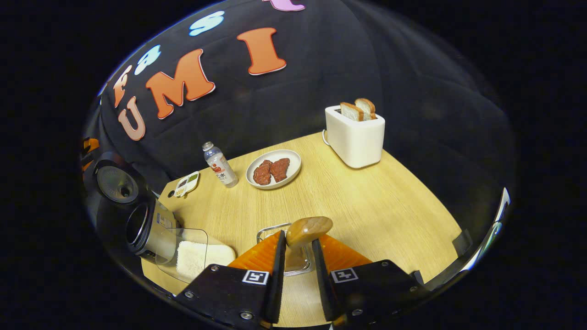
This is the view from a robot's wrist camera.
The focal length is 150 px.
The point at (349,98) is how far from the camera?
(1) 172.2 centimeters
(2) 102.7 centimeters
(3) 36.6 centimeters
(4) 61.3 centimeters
4
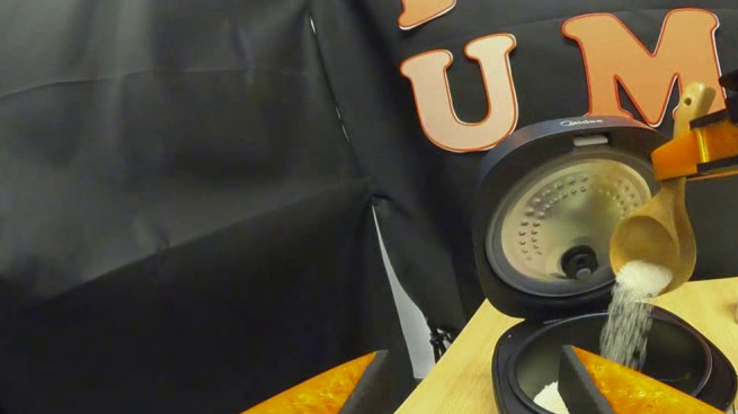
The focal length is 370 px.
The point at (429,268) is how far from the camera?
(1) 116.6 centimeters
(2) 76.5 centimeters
1
